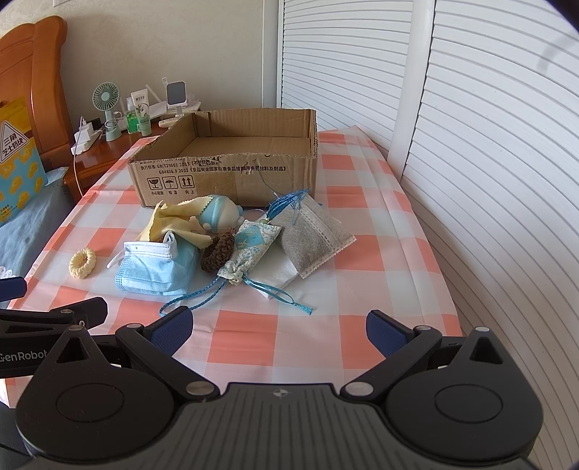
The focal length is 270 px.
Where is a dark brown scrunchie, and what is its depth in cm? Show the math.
Location: (218, 253)
Edges: (204, 271), (231, 234)
Span in pixels = sqrt((231 - 204)^2 + (271 - 234)^2) = 46 px
Physical span: about 4.6 cm
Depth = focal length * physical span / span in pixels = 270 * 4.6 / 46 = 27.0 cm
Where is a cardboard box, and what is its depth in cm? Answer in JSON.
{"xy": [246, 159], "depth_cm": 30.2}
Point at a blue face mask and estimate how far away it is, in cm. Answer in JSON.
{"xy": [151, 268], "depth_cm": 25.0}
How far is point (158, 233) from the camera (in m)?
0.265
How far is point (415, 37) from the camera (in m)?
0.306
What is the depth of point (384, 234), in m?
0.319
